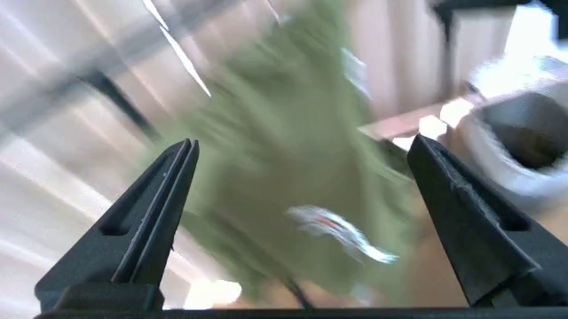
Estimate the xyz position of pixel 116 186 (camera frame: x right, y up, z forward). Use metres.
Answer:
(-0.454, -0.074, 0.807)

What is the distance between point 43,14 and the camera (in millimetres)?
499

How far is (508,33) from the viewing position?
1.087 metres

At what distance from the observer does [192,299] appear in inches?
50.79

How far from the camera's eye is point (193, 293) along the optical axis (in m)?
1.288

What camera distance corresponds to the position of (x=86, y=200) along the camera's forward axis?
0.771 meters

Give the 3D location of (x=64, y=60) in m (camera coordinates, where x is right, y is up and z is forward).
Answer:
(-0.409, 0.188, 0.549)

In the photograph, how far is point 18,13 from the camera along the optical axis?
1.590ft

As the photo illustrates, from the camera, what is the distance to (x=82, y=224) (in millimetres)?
807

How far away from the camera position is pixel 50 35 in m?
0.518

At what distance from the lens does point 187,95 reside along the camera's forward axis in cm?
73.6
